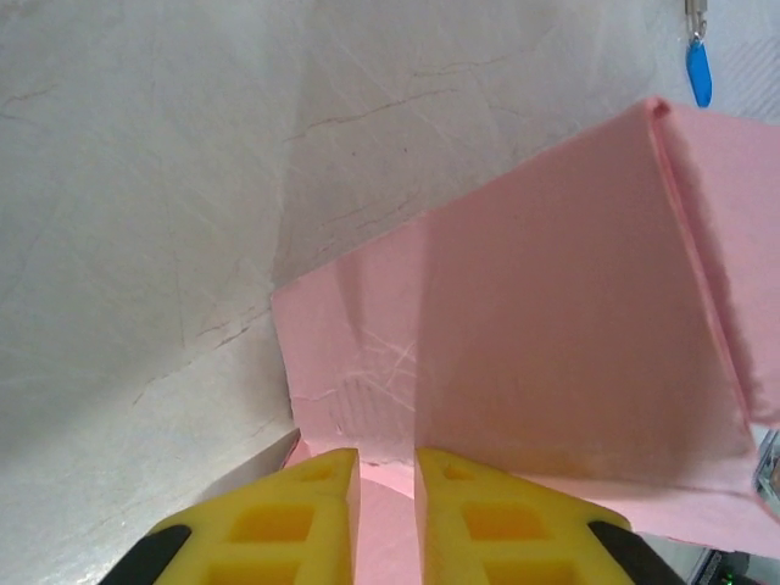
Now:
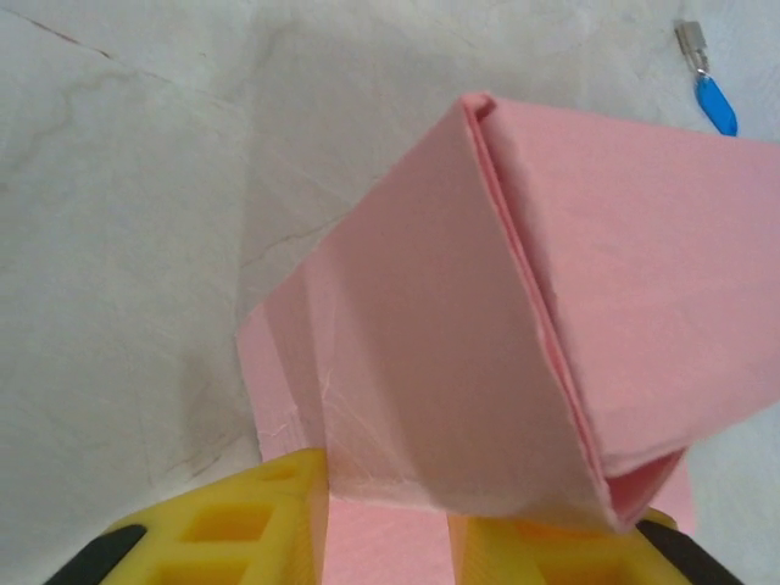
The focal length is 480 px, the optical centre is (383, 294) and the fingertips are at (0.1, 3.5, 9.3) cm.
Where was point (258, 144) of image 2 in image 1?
[311, 12]
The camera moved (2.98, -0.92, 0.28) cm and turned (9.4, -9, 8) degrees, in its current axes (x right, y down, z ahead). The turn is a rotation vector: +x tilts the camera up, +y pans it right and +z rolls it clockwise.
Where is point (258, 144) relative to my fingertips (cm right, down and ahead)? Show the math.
Same point in image 1: (311, 12)
Lens distortion: small
Corrected for the turn = (311, 12) rotated by (-9.4, 9, -8) degrees = (360, 119)
Disparity in x = 360 - 258 = 102 px
Pixels from centre = 360 - 383 = -23 px
Depth = (focal length * move right - pixels from centre * move ahead) / disparity = (480 * 2.98 - (-23) * 0.28) / 102 = (1430.4 - (-6.44)) / 102 = 1436.84 / 102 = 14.1 cm
Right of the camera = (x - centre x) * depth / focal length = (258 - 383) * 14.1 / 480 = -3.7 cm
Down from the camera = (y - centre y) * depth / focal length = (144 - 294) * 14.1 / 480 = -4.4 cm
Offset = (right, down, depth) - fingertips = (-3.7, -4.4, 14.1) - (0.1, 3.5, 9.3) = (-3.8, -7.9, 4.8) cm
Between the fingers? no
